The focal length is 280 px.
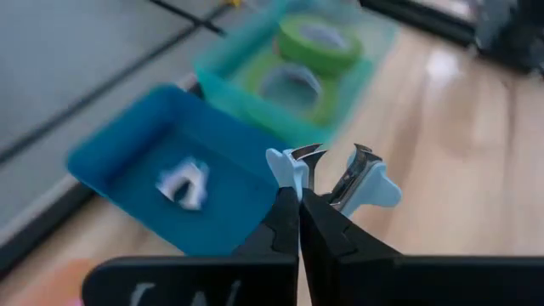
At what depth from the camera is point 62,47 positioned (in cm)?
156.1

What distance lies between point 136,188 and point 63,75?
159.2 cm

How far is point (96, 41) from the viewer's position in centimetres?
162.0

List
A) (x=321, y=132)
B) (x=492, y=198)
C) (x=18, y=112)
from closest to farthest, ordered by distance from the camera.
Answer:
(x=321, y=132), (x=492, y=198), (x=18, y=112)

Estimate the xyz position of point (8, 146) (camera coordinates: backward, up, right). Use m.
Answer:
(-1.191, 0.042, -1.161)

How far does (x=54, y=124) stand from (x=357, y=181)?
1.586 m

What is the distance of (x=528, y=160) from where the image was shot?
1.207 feet

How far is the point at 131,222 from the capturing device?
0.886 ft

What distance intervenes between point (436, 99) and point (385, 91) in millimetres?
81

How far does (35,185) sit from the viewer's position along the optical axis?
1.111 m

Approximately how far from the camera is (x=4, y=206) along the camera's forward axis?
3.467ft

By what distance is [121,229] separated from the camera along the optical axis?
265 millimetres

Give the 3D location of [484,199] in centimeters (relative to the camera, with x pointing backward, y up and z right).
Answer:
(-32.7, -5.2, 25.2)

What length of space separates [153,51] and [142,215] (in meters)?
1.631

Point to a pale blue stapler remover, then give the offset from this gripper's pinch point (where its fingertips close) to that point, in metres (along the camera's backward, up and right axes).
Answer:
[374,188], offset (-0.010, 0.005, 0.033)

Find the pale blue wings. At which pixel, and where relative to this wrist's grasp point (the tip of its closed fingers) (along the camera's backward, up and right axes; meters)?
[287, 164], offset (-0.002, 0.016, -0.005)

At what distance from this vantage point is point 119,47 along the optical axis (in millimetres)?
1616

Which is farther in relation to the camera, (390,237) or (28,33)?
(28,33)

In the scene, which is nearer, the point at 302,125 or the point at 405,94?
the point at 302,125
